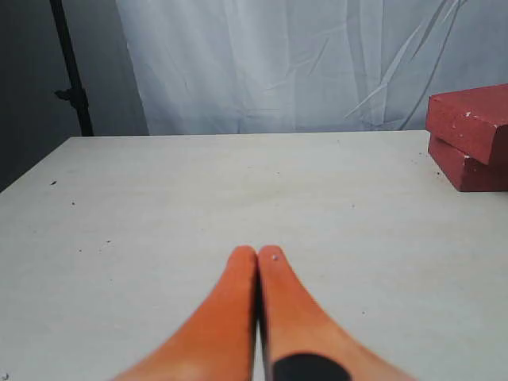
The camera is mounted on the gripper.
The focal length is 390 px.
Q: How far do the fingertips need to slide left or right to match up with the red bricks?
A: Right 25.9 cm.
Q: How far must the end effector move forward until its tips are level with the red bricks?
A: Roughly 35.6 cm.
